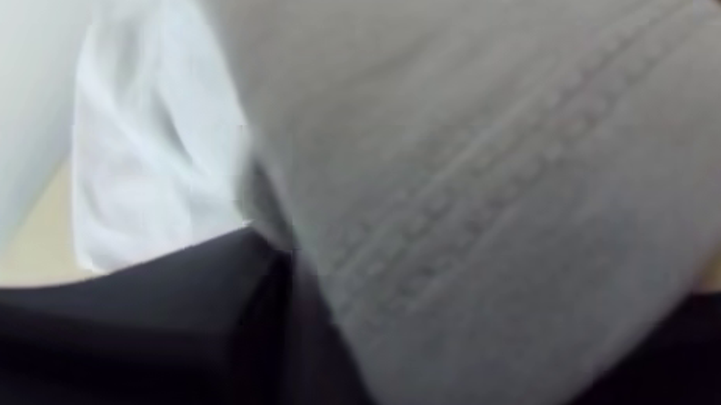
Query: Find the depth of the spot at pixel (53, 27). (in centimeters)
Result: 31.1
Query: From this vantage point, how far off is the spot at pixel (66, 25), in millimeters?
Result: 315
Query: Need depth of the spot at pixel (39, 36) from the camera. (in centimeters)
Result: 31.2
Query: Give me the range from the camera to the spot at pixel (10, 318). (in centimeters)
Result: 3.8
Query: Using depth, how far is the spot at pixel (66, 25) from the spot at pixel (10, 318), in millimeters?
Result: 350
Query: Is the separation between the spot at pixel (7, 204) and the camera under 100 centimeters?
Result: yes
